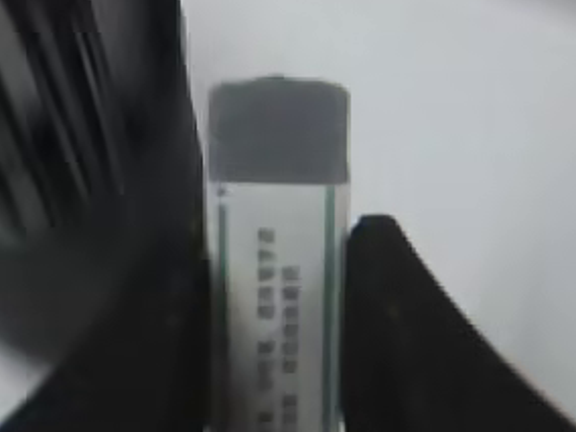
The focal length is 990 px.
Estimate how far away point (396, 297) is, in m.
0.097
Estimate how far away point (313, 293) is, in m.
0.106
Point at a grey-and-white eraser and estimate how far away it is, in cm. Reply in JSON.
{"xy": [278, 311], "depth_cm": 10.6}
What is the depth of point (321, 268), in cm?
10.6
